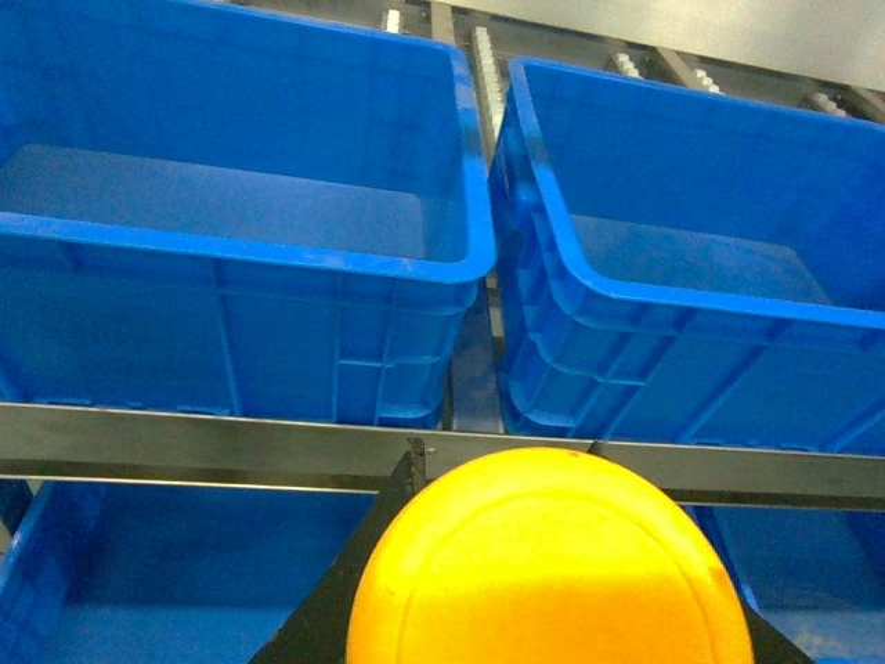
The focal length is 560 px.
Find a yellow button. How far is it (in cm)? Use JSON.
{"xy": [549, 560], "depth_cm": 6.4}
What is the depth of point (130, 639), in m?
0.720
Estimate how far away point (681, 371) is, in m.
0.352
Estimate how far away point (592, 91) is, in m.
0.518
